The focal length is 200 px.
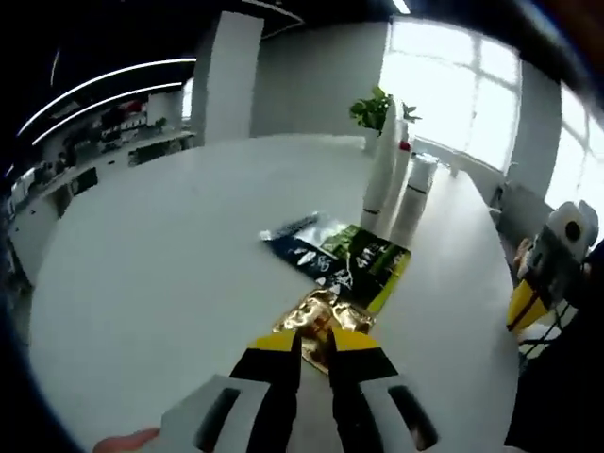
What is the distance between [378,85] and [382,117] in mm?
1650

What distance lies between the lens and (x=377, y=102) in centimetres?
77.9

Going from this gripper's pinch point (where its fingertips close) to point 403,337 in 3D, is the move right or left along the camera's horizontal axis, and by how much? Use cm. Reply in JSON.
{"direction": "right", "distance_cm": 8.0}

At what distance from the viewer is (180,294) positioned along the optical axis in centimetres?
15.1

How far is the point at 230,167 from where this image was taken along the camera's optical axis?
47.4 cm

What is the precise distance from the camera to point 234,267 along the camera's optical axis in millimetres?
191

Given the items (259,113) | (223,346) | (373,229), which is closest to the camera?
(223,346)

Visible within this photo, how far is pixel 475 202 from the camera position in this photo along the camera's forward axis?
53.6 cm

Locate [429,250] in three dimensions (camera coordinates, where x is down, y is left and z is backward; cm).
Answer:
(1.8, -17.0, -25.1)

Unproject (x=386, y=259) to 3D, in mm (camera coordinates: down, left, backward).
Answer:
(24, -87, -220)

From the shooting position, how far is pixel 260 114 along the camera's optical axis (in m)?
2.865

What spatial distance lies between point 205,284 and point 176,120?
17.086ft

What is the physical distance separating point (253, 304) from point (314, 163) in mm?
496

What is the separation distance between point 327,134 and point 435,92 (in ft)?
5.030

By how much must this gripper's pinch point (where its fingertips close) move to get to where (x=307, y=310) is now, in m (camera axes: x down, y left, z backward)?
(0.010, 0.001, -0.035)

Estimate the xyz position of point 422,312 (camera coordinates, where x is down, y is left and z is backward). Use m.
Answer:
(0.072, -0.106, -0.162)

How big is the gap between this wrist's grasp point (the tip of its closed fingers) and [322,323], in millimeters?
33

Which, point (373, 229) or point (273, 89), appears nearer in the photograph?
point (373, 229)

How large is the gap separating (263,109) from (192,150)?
2.770m

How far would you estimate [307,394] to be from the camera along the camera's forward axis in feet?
0.330

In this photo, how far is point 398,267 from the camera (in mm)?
211

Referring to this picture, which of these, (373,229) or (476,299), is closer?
(476,299)

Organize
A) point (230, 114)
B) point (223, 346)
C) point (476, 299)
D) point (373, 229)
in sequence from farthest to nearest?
point (230, 114), point (373, 229), point (476, 299), point (223, 346)

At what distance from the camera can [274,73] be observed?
2.394m

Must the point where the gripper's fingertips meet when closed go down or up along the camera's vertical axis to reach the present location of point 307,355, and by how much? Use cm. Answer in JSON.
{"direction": "down", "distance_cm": 3.3}

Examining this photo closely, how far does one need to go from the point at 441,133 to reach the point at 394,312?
2.377 m
